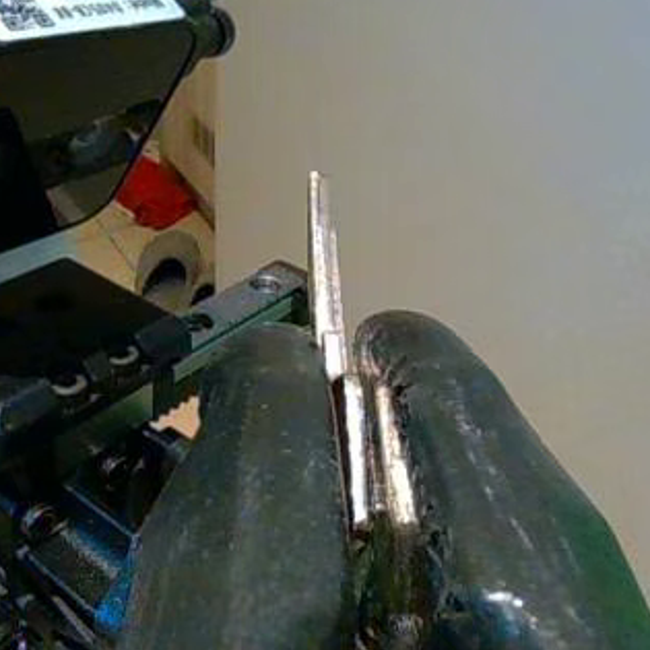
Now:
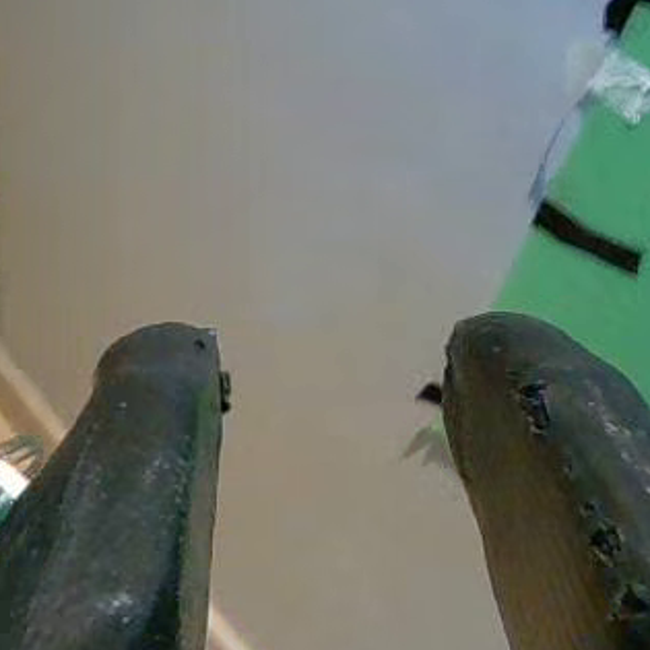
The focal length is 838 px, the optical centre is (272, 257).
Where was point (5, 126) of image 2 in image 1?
[233, 128]
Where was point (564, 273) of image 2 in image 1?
out of view
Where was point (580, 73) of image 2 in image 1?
out of view
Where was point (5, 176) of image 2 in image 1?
[231, 178]
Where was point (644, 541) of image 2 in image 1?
on the gripper
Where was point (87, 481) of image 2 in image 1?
on the gripper
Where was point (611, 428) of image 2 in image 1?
on the gripper
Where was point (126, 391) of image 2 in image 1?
on the gripper
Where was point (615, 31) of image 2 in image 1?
out of view
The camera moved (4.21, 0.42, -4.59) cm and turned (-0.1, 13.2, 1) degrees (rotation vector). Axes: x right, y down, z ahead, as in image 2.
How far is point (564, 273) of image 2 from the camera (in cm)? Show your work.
In image 1: out of view, so can't triangulate
Estimated depth: about 41.4 cm
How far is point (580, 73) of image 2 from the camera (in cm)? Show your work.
In image 1: out of view, so can't triangulate
Estimated depth: about 38.3 cm
